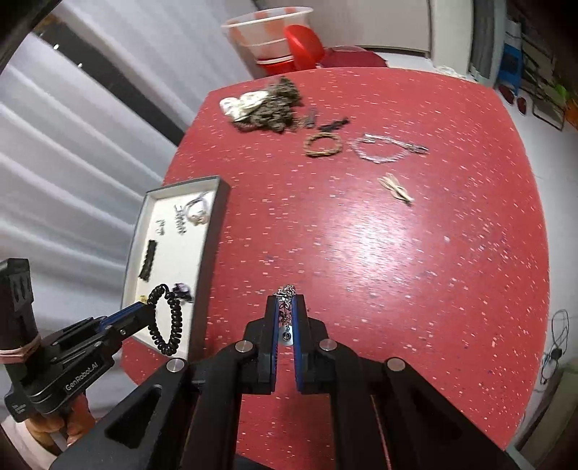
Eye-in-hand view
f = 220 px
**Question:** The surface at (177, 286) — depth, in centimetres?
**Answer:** About 31.2 centimetres.

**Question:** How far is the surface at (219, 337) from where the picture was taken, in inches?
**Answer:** About 11.4 inches.

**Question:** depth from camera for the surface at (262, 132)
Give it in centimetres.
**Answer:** About 37.1 centimetres.

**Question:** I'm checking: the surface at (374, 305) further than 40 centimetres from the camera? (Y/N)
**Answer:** N.

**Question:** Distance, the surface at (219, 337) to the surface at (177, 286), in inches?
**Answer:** About 4.0 inches.

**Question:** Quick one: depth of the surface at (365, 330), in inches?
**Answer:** About 9.1 inches.

